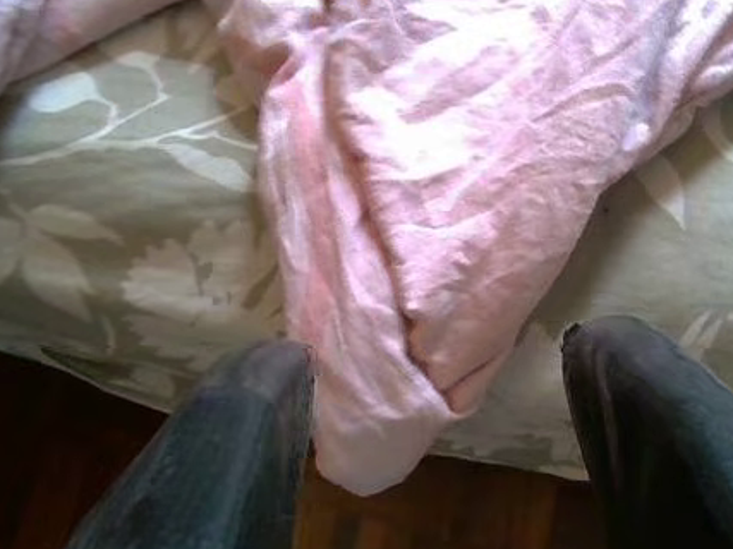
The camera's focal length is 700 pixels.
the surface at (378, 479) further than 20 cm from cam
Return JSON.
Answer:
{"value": true}
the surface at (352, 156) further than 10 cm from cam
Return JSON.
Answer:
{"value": true}
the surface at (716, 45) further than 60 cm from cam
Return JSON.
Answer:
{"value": false}
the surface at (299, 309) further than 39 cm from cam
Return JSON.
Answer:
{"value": false}
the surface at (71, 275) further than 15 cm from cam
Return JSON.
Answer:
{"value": true}
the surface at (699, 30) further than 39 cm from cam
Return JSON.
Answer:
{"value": false}
